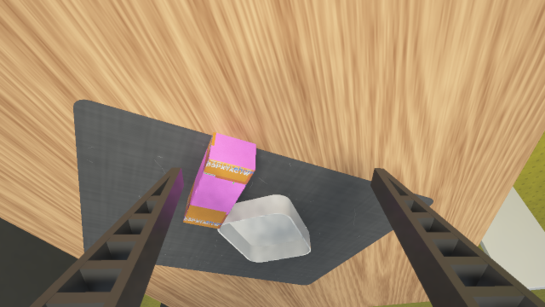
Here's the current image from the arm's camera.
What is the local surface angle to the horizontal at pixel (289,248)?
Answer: about 90°
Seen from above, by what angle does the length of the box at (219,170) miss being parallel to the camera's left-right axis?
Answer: about 67°
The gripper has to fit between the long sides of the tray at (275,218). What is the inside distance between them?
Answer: about 3 in
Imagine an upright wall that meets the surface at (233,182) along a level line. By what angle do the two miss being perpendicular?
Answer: about 0°
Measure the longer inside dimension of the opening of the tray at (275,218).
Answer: about 4 in
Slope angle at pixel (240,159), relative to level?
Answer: about 90°
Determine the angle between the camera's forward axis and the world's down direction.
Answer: about 48°
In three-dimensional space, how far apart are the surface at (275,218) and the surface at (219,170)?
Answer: about 5 in
